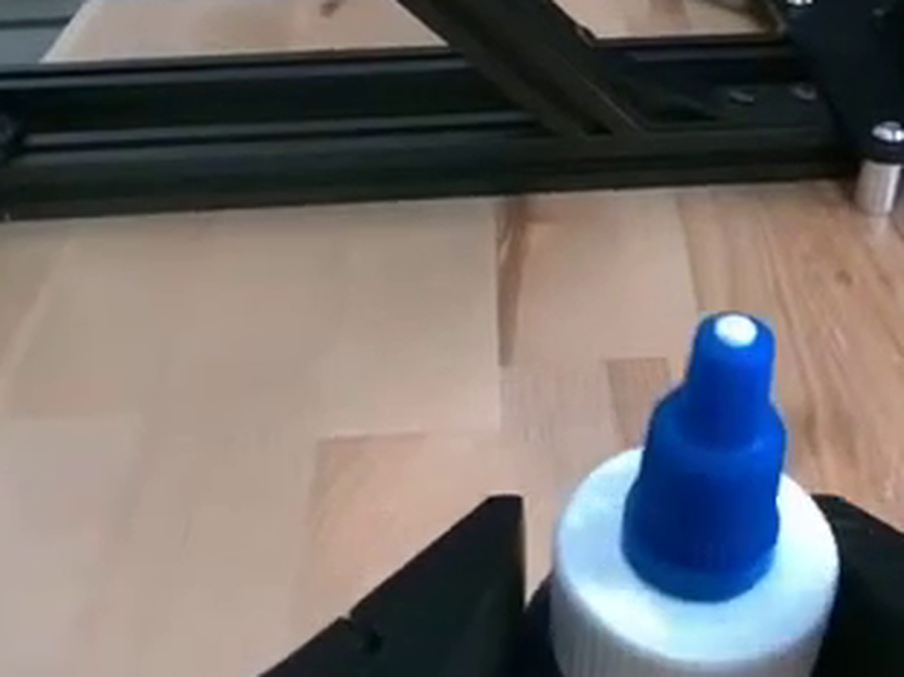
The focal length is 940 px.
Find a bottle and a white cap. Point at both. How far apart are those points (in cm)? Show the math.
Bottle: pixel (678, 611), depth ≈ 8.0 cm
White cap: pixel (687, 672), depth ≈ 7.8 cm
Offset across the image ≈ 0.5 cm
Depth offset = 8.0 − 7.8 = 0.2 cm
Straight-line distance = √(offset across the image² + depth offset²) = √(0.5² + 0.2²) = 0.5 cm
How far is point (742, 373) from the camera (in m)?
0.072
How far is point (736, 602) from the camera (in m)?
0.081
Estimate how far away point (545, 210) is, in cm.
30.3
